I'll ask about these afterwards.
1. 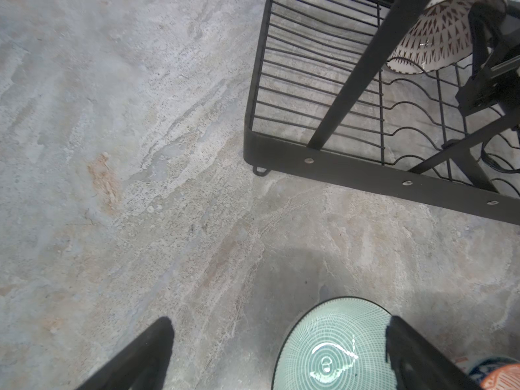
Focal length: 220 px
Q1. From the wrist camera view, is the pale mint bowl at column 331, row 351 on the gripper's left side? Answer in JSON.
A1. {"estimate": false}

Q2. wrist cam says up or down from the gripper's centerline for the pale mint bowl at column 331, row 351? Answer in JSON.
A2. {"estimate": "down"}

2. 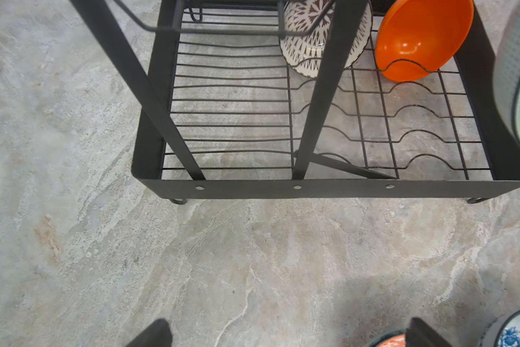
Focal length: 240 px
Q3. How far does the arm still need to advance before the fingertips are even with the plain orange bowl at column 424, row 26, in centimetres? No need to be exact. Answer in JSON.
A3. {"estimate_cm": 31}

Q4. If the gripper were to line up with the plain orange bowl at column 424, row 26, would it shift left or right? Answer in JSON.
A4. {"estimate": "right"}

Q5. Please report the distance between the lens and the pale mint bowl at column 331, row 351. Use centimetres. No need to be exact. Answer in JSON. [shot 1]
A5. {"estimate_cm": 20}

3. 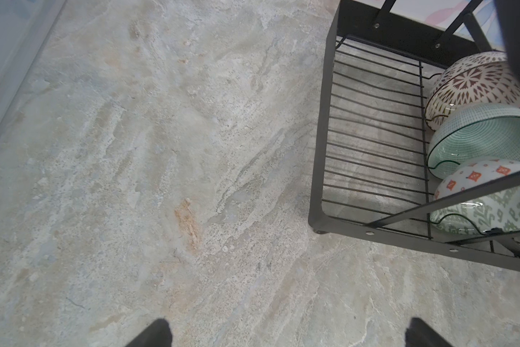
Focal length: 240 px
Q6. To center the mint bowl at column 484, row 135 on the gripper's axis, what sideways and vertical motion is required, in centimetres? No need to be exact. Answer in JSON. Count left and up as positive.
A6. {"left_cm": -26, "up_cm": 1}

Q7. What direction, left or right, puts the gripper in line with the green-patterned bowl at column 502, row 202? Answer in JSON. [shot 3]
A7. {"estimate": "right"}

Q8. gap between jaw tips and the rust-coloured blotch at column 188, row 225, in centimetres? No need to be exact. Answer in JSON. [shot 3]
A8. {"estimate_cm": 20}

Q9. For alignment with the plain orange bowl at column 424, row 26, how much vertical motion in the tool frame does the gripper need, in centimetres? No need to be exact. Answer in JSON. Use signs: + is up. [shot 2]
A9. {"up_cm": 13}

